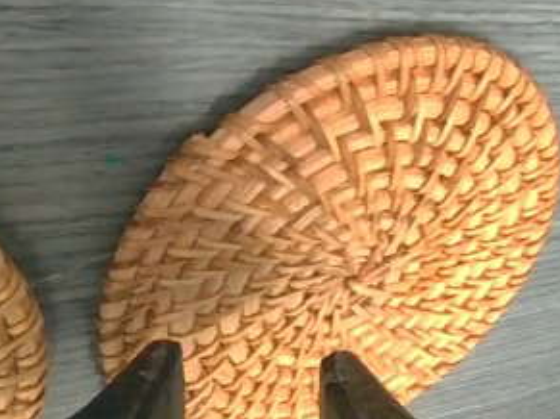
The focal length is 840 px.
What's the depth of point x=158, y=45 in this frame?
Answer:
Point x=158, y=45 has a depth from the camera of 4.9 inches.
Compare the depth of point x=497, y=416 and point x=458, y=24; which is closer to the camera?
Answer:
Between point x=458, y=24 and point x=497, y=416, the nearer to the camera turns out to be point x=458, y=24.
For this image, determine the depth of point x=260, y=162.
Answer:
Seen from the camera, point x=260, y=162 lies at a depth of 5.5 inches.
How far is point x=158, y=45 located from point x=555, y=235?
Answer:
The segment joining point x=158, y=45 and point x=555, y=235 has a length of 4.9 inches.
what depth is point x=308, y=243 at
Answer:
The z-distance from the camera to point x=308, y=243 is 6.1 inches.
